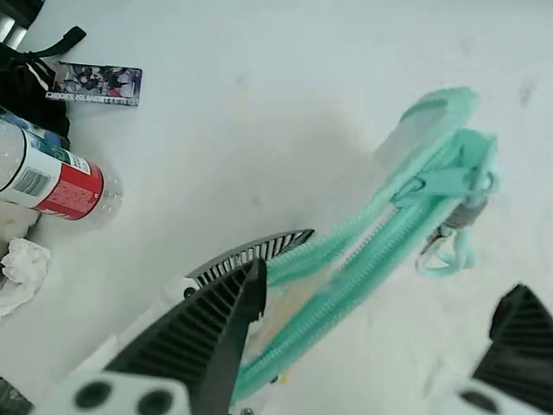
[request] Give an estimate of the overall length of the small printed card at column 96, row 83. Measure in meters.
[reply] 0.093m
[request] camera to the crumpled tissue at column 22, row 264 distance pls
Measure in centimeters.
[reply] 40.8cm
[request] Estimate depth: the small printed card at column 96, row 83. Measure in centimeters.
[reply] 44.5cm
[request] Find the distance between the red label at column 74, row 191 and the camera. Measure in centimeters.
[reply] 35.8cm
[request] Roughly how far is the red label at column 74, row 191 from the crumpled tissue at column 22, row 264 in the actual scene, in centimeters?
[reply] 12.2cm
